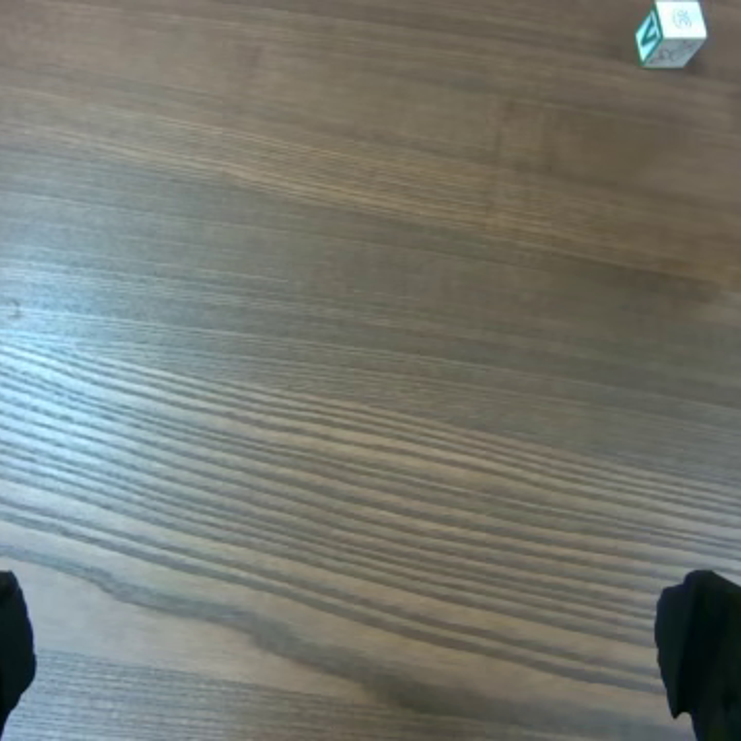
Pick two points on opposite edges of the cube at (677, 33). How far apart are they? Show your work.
Physical size ≈ 4.2 cm
Opposite edges: (637, 33), (704, 33)
Size in pixels = 704 - 637 = 67 px
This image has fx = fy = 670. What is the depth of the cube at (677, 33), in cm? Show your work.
Depth = focal length × physical size / size in pixels = 670 × 4.2 / 67 = 42.0 cm
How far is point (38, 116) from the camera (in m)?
0.406
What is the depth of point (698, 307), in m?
0.410
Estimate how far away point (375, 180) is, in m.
0.414
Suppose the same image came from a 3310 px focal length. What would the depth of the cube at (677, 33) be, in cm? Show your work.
Depth = focal length × physical size / size in pixels = 3310 × 4.2 / 67 = 207.5 cm
